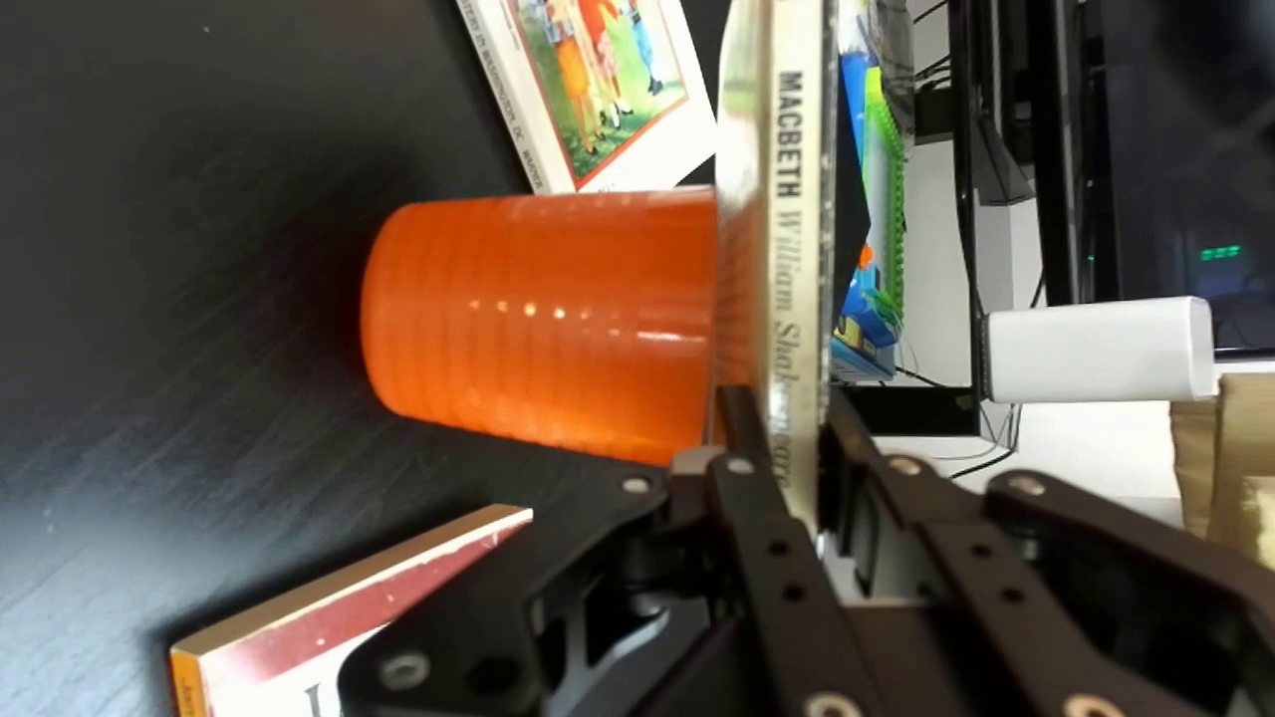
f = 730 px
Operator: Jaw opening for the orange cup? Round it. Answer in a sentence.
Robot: The real-world width of the orange cup is close to 6 cm.
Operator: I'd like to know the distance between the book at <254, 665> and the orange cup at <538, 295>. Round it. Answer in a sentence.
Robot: The real-world distance between the book at <254, 665> and the orange cup at <538, 295> is approximately 11 cm.
